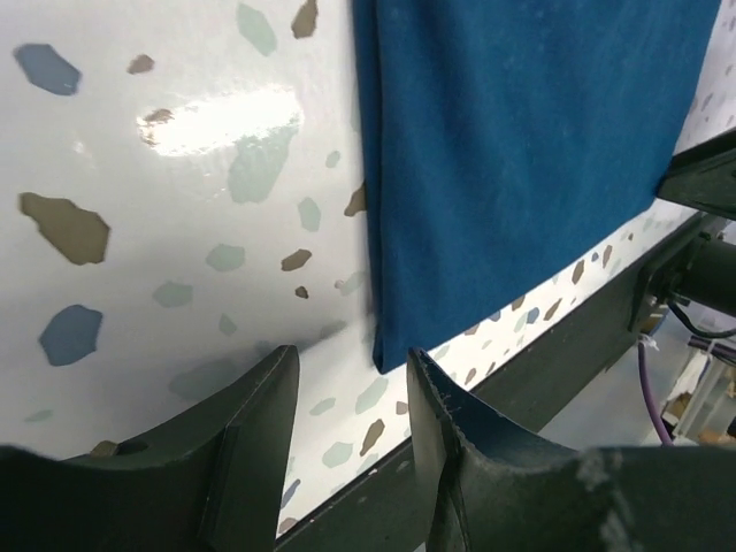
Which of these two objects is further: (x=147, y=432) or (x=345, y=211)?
(x=345, y=211)

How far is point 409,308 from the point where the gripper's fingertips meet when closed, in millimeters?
34

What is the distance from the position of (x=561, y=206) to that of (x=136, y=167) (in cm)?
18.1

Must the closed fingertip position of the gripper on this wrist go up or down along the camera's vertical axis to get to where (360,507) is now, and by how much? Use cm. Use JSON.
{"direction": "down", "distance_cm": 9.1}

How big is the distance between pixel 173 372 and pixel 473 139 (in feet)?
0.387

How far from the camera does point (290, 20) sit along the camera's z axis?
10.5cm

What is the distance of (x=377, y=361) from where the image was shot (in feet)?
0.603

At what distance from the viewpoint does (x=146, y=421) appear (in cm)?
12.6

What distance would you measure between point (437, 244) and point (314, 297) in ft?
0.160

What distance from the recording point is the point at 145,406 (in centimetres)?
12.4

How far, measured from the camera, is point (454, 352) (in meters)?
0.229

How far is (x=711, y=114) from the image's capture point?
0.338m

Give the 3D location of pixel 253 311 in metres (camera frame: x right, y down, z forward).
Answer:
(-0.037, 0.009, 0.134)

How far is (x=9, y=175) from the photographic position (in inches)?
3.28

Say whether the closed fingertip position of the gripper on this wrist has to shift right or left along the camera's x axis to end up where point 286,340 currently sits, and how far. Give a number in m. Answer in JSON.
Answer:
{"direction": "left", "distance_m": 0.021}

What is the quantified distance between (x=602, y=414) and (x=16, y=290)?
55.6cm

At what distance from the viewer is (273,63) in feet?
0.350

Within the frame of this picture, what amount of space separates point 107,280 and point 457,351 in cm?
16.8

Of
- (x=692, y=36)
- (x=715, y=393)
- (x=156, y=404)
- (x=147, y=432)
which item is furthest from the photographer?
(x=715, y=393)

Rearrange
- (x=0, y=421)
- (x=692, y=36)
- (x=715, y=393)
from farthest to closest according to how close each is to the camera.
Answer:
(x=715, y=393)
(x=692, y=36)
(x=0, y=421)

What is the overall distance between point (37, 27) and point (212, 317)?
0.074 m

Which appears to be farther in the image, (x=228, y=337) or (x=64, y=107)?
(x=228, y=337)

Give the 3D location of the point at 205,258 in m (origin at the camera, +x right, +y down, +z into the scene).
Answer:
(-0.045, -0.006, 0.117)

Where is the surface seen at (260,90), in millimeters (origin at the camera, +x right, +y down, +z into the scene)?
(-28, -46, 108)

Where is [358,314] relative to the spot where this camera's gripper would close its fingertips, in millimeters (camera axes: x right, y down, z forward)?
(2, -12, 19)

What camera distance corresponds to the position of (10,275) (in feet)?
0.296
